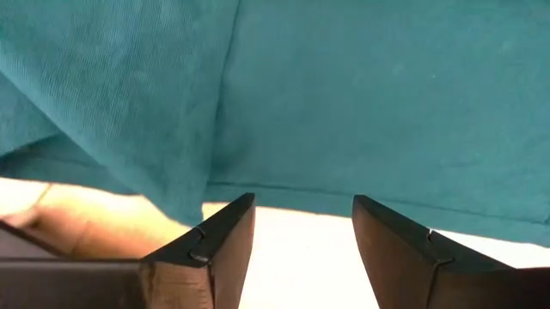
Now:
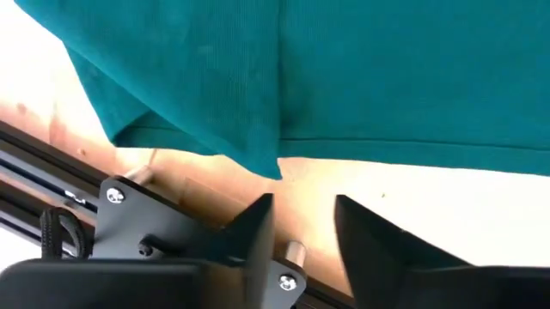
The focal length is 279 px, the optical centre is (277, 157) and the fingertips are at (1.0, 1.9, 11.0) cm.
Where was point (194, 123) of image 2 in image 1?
[112, 150]
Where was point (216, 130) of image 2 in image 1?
[136, 162]
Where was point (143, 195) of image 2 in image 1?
[20, 240]
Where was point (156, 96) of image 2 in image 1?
[69, 111]
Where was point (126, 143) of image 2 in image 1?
[10, 174]
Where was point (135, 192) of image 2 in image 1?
[6, 237]
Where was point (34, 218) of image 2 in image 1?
out of view
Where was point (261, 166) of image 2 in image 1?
[183, 209]
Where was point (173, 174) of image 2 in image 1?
[68, 218]
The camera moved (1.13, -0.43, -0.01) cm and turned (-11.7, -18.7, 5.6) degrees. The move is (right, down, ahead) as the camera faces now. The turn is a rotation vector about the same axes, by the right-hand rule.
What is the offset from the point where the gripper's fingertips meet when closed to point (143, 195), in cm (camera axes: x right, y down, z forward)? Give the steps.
In image 1: (20, 240)
Lens distortion: small
Corrected for the turn = (20, 240) rotated by (11.7, 18.7, -5.6) degrees = (163, 186)
Parallax in x = 163 - 143 = 20 px
Pixels from centre = 163 - 277 = -114 px
Depth = (focal length × move right - pixels from centre × move ahead) / parallax = (279 × 1.13 - (-114) × (-0.01)) / 20 = (315.27 - 1.14) / 20 = 314.13 / 20 = 15.7 cm
Right of the camera = (x - centre x) × depth / focal length = (143 - 277) × 15.7 / 279 = -7.5 cm
Down from the camera = (y - centre y) × depth / focal length = (195 - 157) × 15.7 / 279 = 2.1 cm
From the fingertips = (right, down, depth) - fingertips = (-7.5, 2.1, 15.7) - (1.0, 1.9, 11.0) = (-8.5, 0.2, 4.7) cm
Between the fingers? no
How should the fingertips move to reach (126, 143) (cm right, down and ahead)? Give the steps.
In image 1: (10, 174)
Lens distortion: small
Corrected for the turn = (10, 174) rotated by (11.7, 18.7, -5.6) degrees = (146, 136)
Parallax in x = 146 - 126 = 20 px
Pixels from centre = 146 - 277 = -131 px
Depth = (focal length × move right - pixels from centre × move ahead) / parallax = (279 × 1.13 - (-131) × (-0.01)) / 20 = (315.27 - 1.31) / 20 = 313.96 / 20 = 15.7 cm
Right of the camera = (x - centre x) × depth / focal length = (126 - 277) × 15.7 / 279 = -8.5 cm
Down from the camera = (y - centre y) × depth / focal length = (143 - 157) × 15.7 / 279 = -0.8 cm
From the fingertips = (right, down, depth) - fingertips = (-8.5, -0.8, 15.7) - (1.0, 1.9, 11.0) = (-9.5, -2.7, 4.7) cm
Between the fingers? no
